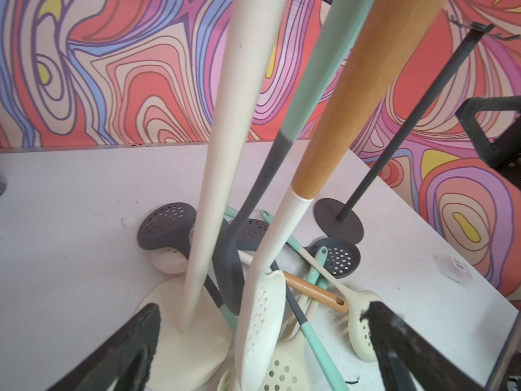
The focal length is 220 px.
Prompt: Please report the left/right offset of the wooden handle seen at (388, 15) from the gripper.
A: right 36 millimeters
B: left 36 millimeters
Response: A

Prompt: What forward distance along the approach axis separates the fingertips from the wooden handle seen at (388, 15)? In mm, please.
Response: 14 millimeters

Prompt: For the wooden handle seen at (388, 15), give the up-or-down offset from the gripper's boresight in the wrist image.
A: up 102 millimeters
B: down 102 millimeters
Response: A

